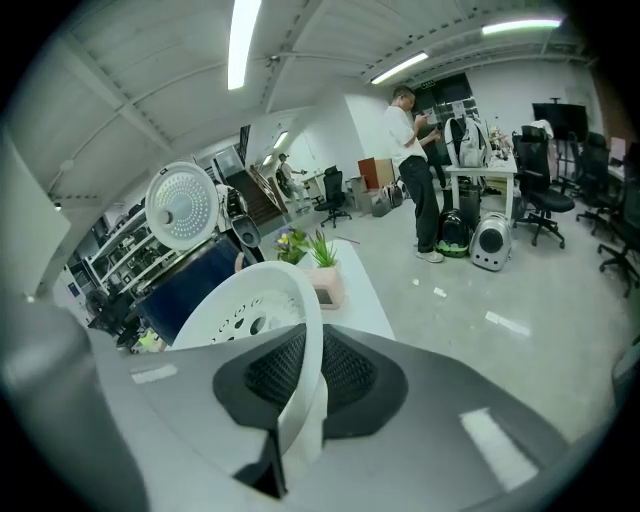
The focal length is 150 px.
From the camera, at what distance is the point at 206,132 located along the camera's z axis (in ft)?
6.83

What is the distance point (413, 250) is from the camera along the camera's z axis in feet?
4.81

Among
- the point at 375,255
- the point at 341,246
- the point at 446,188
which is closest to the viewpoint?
the point at 341,246

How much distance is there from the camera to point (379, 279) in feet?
4.39

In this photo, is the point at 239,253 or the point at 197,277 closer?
the point at 197,277

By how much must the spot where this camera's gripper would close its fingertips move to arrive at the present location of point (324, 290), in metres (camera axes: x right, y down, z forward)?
(0.021, 0.021, 0.174)

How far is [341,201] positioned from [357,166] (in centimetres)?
94.6

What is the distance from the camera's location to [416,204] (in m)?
1.07

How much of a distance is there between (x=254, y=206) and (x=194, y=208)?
18.065 feet

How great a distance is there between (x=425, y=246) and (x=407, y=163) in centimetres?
74.4

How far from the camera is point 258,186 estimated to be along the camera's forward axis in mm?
5654

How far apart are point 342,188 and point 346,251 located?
305.5cm

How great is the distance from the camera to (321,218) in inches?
136.33

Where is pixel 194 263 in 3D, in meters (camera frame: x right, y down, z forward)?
(-0.220, 0.022, 0.229)

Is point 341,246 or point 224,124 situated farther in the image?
point 224,124

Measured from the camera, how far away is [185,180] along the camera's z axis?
34.5 cm

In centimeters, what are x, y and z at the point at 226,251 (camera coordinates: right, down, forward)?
(-19.4, 0.0, 29.7)

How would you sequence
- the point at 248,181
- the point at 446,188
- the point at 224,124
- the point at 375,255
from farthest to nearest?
the point at 248,181 > the point at 224,124 > the point at 375,255 > the point at 446,188

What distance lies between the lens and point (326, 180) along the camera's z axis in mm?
3035

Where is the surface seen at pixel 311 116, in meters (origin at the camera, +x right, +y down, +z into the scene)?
(-0.142, -3.412, 3.083)

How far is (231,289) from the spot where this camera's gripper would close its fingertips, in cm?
12.6

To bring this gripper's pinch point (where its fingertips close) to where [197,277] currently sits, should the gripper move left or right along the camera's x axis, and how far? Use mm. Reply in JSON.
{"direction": "left", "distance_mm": 206}

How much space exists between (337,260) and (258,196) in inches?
237.14

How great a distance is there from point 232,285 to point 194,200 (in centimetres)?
38.1

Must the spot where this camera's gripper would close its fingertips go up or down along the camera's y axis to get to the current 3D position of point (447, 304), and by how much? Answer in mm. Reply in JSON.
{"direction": "down", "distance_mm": 318}

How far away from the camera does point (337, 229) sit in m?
2.71

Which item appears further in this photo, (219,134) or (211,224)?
(219,134)
